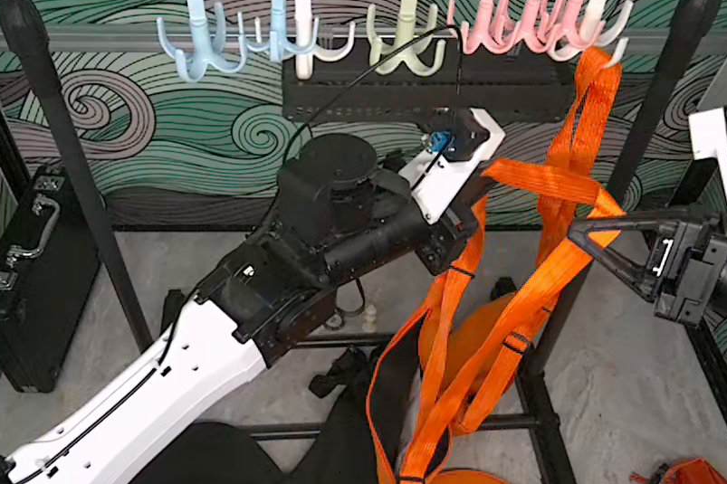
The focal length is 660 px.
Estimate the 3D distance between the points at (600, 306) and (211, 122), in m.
0.738
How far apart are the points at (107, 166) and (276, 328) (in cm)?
83.0
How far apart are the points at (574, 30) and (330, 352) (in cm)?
62.5
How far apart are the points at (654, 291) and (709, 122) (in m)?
0.119
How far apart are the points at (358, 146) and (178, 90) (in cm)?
68.7
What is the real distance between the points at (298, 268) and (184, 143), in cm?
71.2
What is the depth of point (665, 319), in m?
0.445
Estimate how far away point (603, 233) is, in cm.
49.3
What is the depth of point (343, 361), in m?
1.043
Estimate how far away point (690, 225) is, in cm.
44.6
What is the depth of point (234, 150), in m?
1.161
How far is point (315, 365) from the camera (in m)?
1.056
